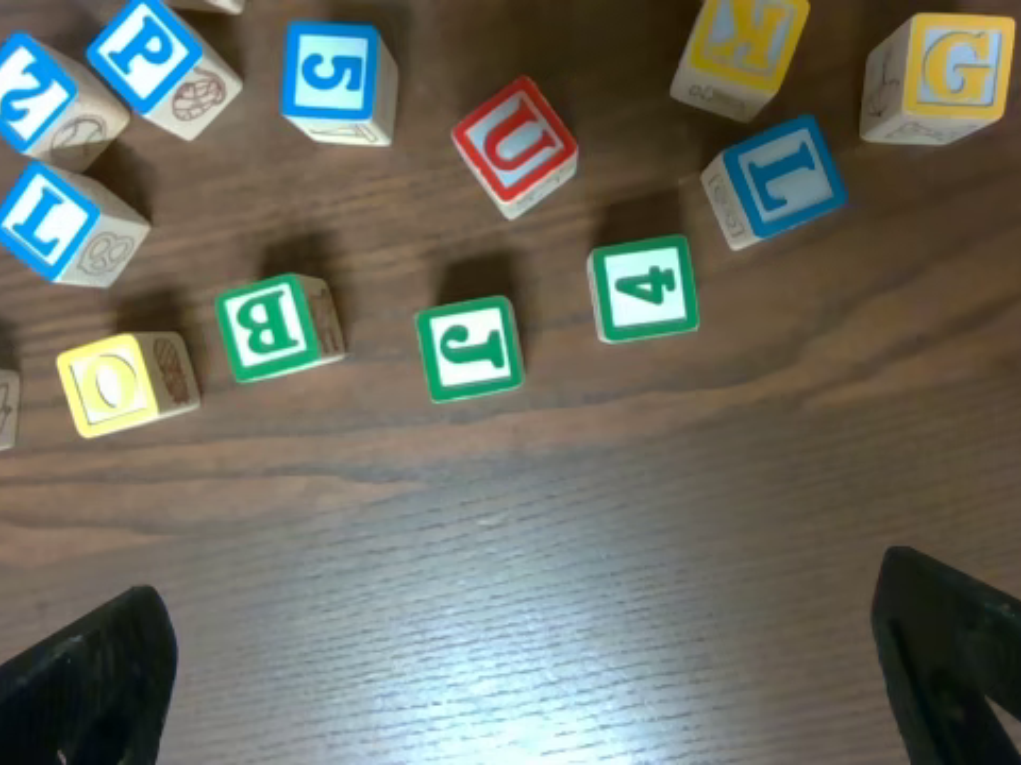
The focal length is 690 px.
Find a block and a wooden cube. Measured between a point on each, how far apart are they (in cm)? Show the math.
Block: pixel (515, 141), depth ≈ 21.5 cm
Wooden cube: pixel (128, 375), depth ≈ 22.9 cm
Difference across the image ≈ 14.8 cm
Depth difference = 22.9 - 21.5 = 1.4 cm
Straight-line distance = √(difference across the image² + depth difference²) = √(14.8² + 1.4²) = 14.9 cm
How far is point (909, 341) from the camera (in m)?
0.240
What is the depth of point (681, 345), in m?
0.246
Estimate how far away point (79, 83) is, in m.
0.225
